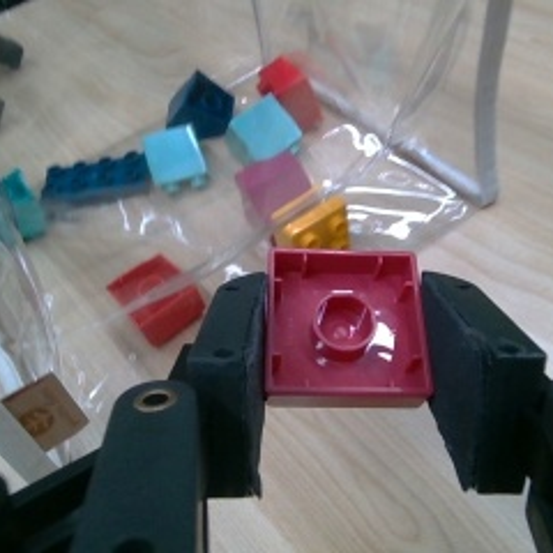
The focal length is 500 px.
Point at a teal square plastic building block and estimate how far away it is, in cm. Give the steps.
Pixel: (263, 132)
Edges: (236, 154), (291, 116)
Span in pixels = sqrt((291 - 236)^2 + (154 - 116)^2) = 67 px
Real span: about 3.8 cm
Depth = focal length * real span / span in pixels = 500 * 3.8 / 67 = 28.4 cm
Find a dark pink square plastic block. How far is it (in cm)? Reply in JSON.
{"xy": [346, 342], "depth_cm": 10.1}
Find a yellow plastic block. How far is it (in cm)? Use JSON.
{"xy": [321, 226], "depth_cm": 23.0}
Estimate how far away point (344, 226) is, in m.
0.235
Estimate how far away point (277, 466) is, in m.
0.196
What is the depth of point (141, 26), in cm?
42.7
